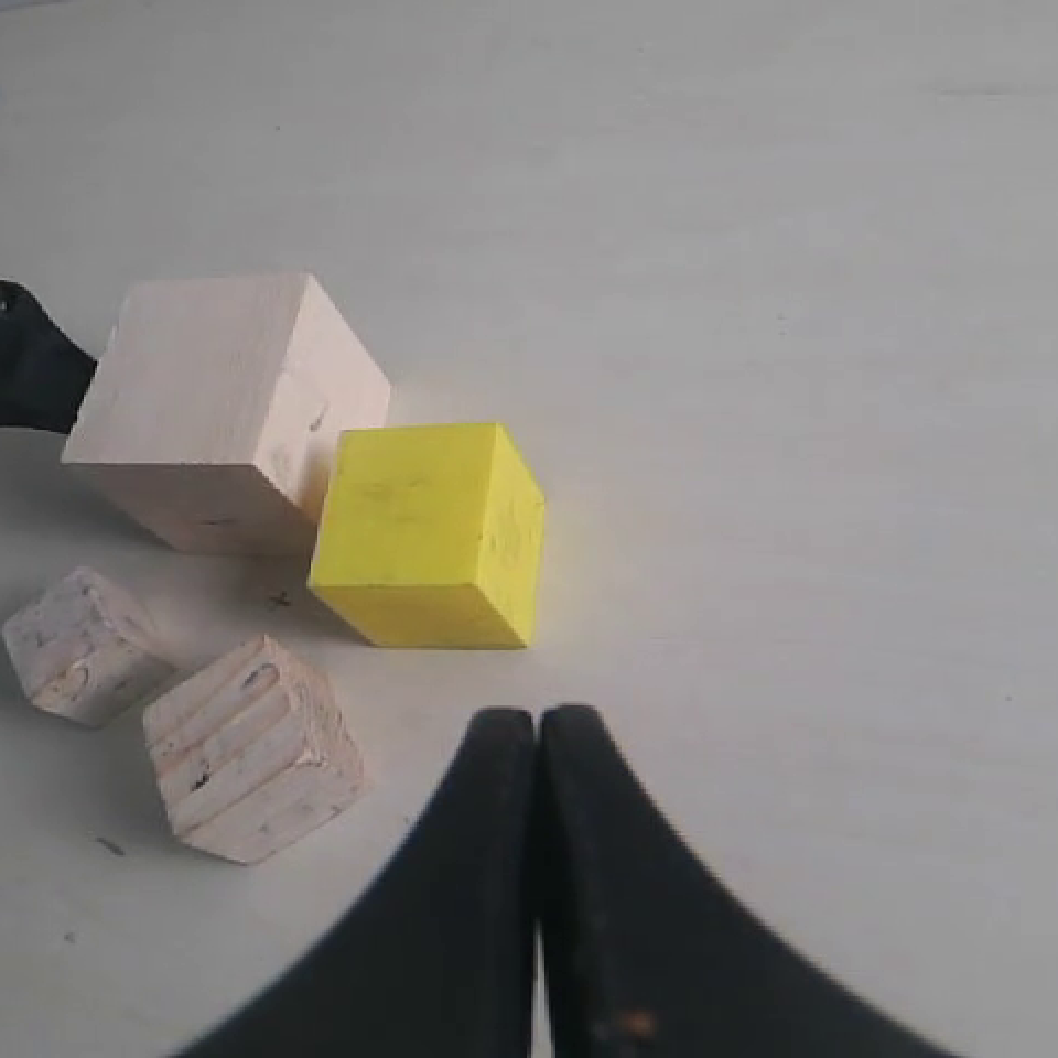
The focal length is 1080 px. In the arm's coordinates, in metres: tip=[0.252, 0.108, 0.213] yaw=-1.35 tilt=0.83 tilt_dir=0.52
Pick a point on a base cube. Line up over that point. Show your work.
Base cube: at (230, 384)
Where the gripper would land: (757, 918)
Gap right in the image ≈ -0.161 m
Gap up in the image ≈ 0.170 m
Image right, in the arm's axes = (cos(yaw), sin(yaw)) = (cos(-1.35), sin(-1.35)) = (0.219, -0.976)
Image up, in the arm's axes = (-sin(yaw), cos(yaw)) = (0.976, 0.219)
Move = gap right × image right + gap up × image up = -0.161 × (0.219, -0.976) + 0.170 × (0.976, 0.219) = (0.131, 0.194) m
Goal = tip + move = (0.252, 0.108) + (0.131, 0.194) = (0.383, 0.302) m
Length of the move = √(0.131² + 0.194²) = 0.234 m
Lined up before the move (within 0.02 m)? 0.234 ≥ 0.02, so no
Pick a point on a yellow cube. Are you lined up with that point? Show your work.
Yellow cube: at (426, 560)
Where the gripper would land: (757, 918)
Gap right in the image ≈ -0.090 m
Gap up in the image ≈ 0.103 m
Image right, in the arm's axes = (cos(yaw), sin(yaw)) = (cos(-1.35), sin(-1.35)) = (0.219, -0.976)
Image up, in the arm's axes = (-sin(yaw), cos(yaw)) = (0.976, 0.219)
Move = gap right × image right + gap up × image up = -0.090 × (0.219, -0.976) + 0.103 × (0.976, 0.219) = (0.081, 0.110) m
Goal = tip + move = (0.252, 0.108) + (0.081, 0.110) = (0.333, 0.218) m
Length of the move = √(0.081² + 0.110²) = 0.137 m
Lined up (within 0.02 m)? 0.137 ≥ 0.02, so no
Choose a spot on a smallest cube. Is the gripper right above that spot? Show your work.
Smallest cube: at (82, 649)
Where the gripper would land: (757, 918)
Gap right in the image ≈ -0.230 m
Gap up in the image ≈ 0.091 m
Image right, in the arm's axes = (cos(yaw), sin(yaw)) = (cos(-1.35), sin(-1.35)) = (0.219, -0.976)
Image up, in the arm's axes = (-sin(yaw), cos(yaw)) = (0.976, 0.219)
Move = gap right × image right + gap up × image up = -0.230 × (0.219, -0.976) + 0.091 × (0.976, 0.219) = (0.038, 0.244) m
Goal = tip + move = (0.252, 0.108) + (0.038, 0.244) = (0.290, 0.352) m
Length of the move = √(0.038² + 0.244²) = 0.247 m
Lined up (within 0.02 m)? 0.247 ≥ 0.02, so no
